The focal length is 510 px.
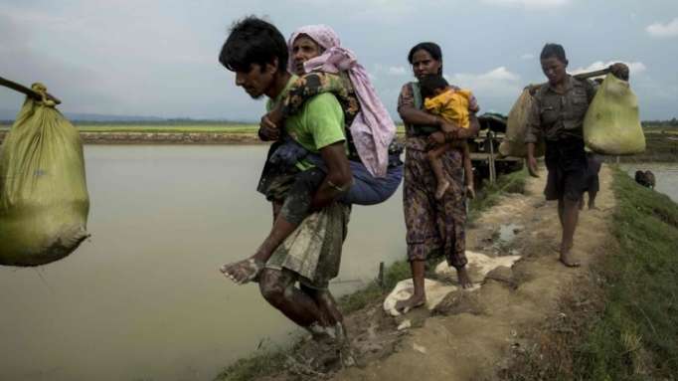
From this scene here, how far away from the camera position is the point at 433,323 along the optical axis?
3.00m

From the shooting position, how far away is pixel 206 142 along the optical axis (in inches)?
1254

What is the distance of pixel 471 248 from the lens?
17.7ft

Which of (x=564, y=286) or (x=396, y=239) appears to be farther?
(x=396, y=239)

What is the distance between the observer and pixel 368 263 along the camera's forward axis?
21.6ft

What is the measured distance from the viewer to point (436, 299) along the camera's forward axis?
3.47 metres

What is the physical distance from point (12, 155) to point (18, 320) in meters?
3.51

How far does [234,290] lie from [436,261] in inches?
84.8

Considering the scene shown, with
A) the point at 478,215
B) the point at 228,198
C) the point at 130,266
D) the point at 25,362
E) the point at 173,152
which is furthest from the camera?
the point at 173,152

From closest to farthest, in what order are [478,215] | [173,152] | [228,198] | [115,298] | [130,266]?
[115,298] < [130,266] < [478,215] < [228,198] < [173,152]

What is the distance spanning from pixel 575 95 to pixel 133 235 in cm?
606

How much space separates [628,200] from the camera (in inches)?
324

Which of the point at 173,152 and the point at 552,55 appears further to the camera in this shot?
the point at 173,152

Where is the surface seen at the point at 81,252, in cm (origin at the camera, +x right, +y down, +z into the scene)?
(-331, 79, 661)

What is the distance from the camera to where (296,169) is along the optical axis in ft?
6.47

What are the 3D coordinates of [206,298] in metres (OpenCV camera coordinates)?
(-1.34, 1.10, 5.20)

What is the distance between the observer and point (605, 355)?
9.91ft

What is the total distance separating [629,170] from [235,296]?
1893cm

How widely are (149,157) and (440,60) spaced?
19152 millimetres

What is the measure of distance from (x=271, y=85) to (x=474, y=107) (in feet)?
5.56

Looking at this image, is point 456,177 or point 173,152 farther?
point 173,152

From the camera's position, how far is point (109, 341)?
4332 millimetres

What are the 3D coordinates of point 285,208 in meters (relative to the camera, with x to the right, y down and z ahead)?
(-0.20, 0.07, 1.91)
